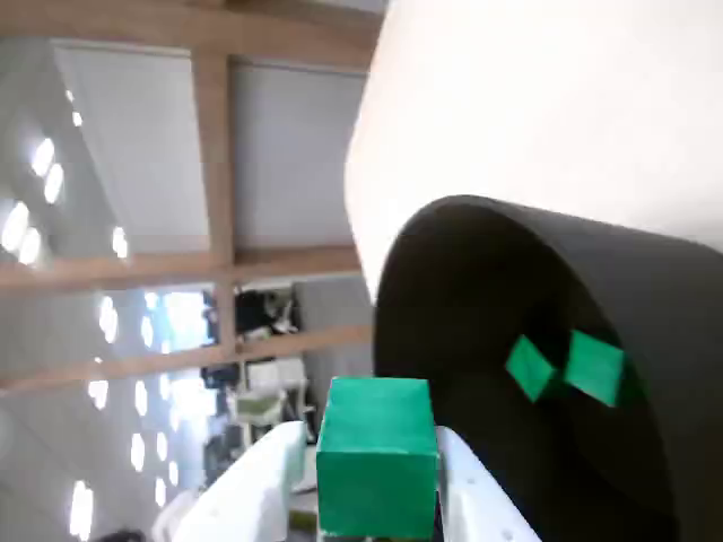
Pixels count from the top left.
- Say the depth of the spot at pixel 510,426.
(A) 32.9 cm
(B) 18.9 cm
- B
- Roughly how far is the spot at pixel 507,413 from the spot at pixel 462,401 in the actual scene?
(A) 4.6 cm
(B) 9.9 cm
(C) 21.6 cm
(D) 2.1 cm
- D
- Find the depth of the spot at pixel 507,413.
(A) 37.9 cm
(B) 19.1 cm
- B
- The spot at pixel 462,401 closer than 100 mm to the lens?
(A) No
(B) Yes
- A
